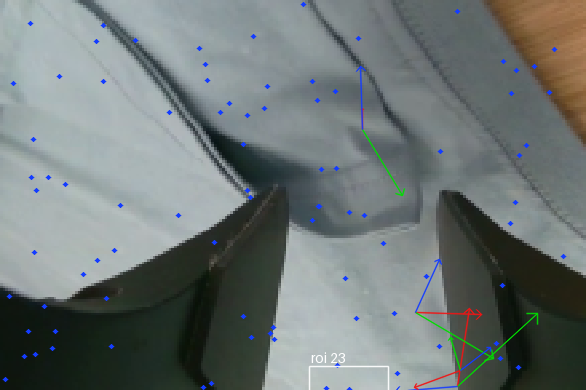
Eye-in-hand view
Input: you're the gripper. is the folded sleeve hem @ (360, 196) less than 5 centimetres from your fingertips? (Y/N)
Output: Y
